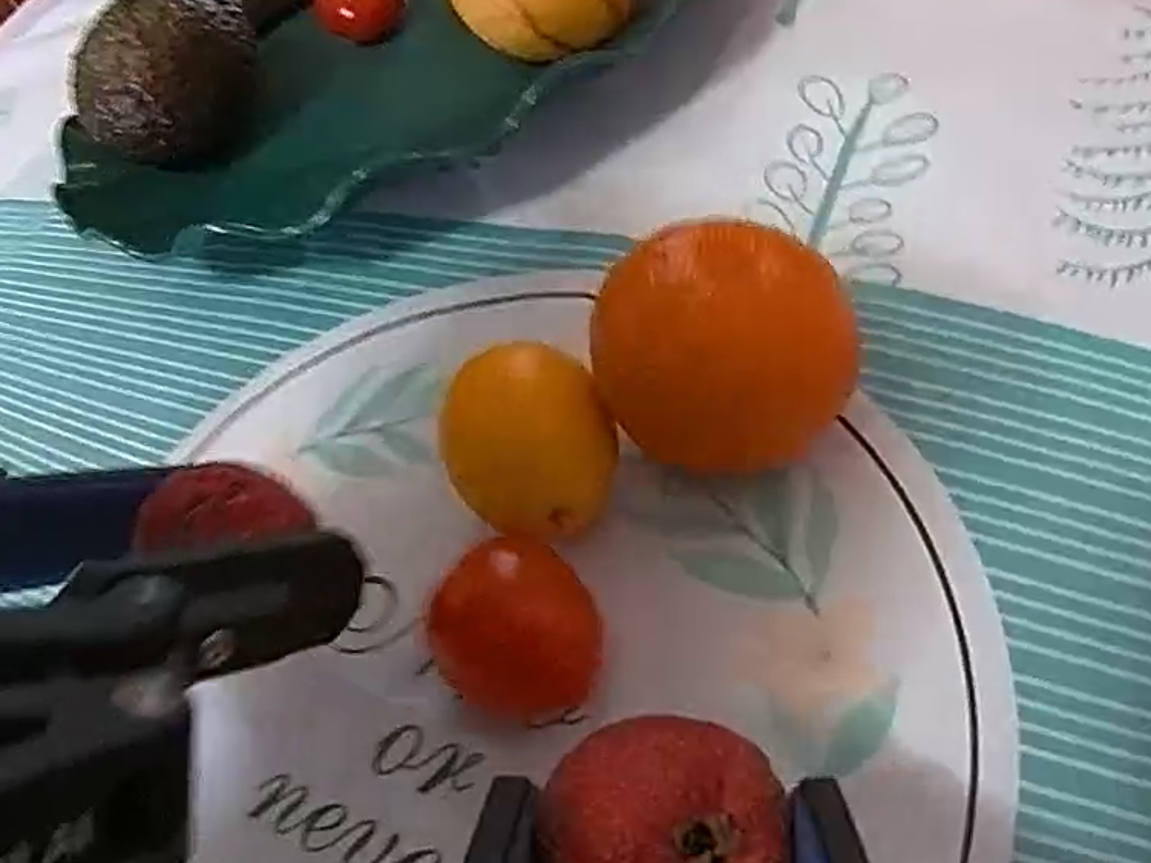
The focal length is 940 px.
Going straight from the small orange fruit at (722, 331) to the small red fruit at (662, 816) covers 0.073 m.
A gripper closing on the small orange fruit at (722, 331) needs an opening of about 0.043 m.
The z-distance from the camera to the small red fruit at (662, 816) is 0.104 m.
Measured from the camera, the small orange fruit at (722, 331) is 0.139 m away.
